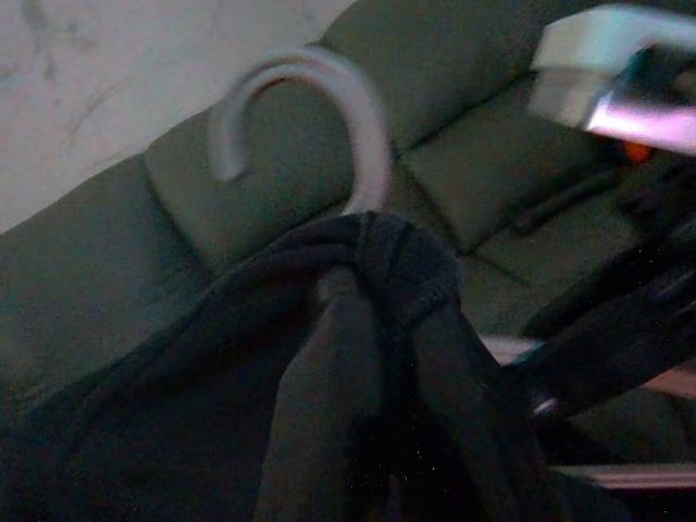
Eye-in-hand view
Camera distance of the spot at pixel (x=423, y=174)? Use centimeters. Digits only. Answer: 90.3
What's the distance from my viewpoint to the spot at pixel (x=426, y=309)? Use centimeters. Digits only. Answer: 7.4
Give me the depth of the spot at pixel (x=75, y=29). Use centimeters. Digits only. Answer: 95.6
